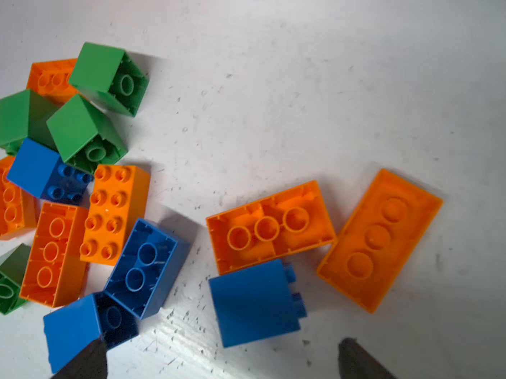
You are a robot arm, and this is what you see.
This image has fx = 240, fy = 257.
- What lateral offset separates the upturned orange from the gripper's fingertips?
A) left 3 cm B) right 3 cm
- B
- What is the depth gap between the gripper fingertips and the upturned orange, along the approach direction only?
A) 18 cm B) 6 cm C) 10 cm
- B
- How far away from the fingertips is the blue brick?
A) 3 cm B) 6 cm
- A
